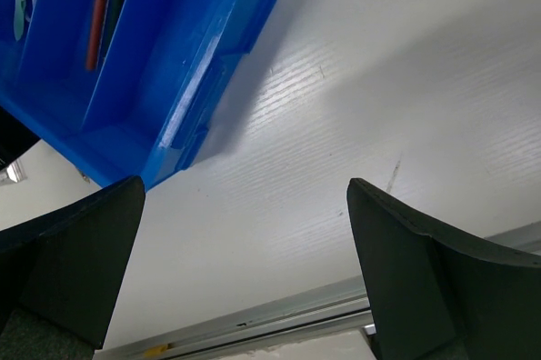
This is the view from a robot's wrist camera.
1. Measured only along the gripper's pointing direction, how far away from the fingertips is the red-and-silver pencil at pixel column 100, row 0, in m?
0.225 meters.
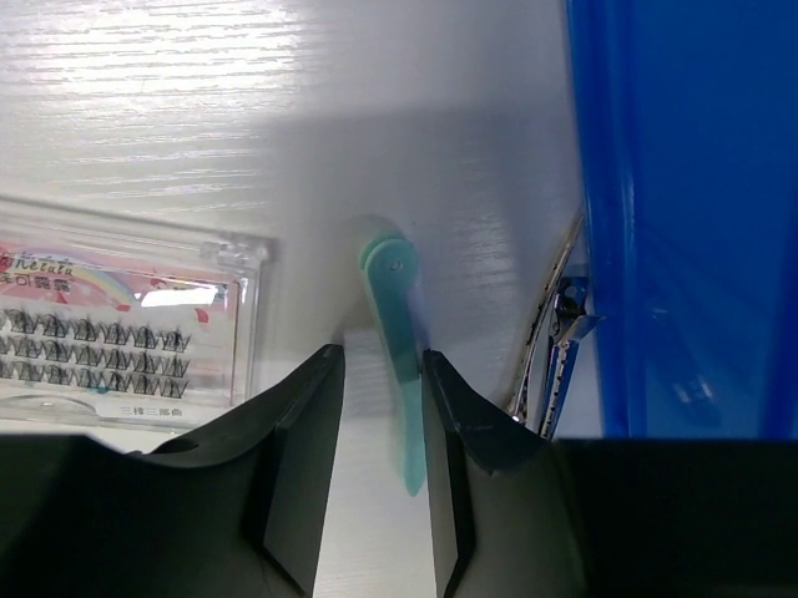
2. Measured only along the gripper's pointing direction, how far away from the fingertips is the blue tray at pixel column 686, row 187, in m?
0.023 meters.
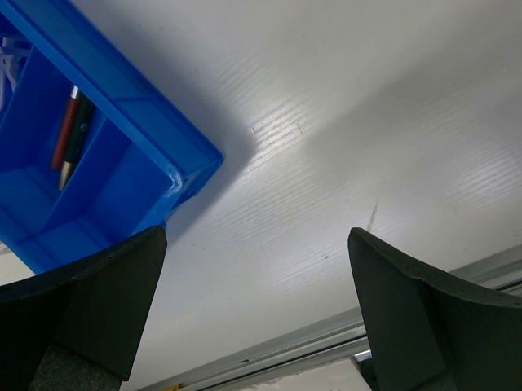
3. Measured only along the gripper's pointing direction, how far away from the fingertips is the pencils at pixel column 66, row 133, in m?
0.176 meters.
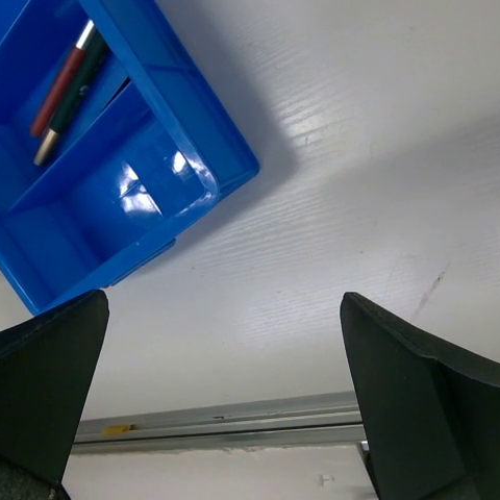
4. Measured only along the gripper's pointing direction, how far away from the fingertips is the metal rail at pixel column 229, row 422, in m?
0.041 meters.
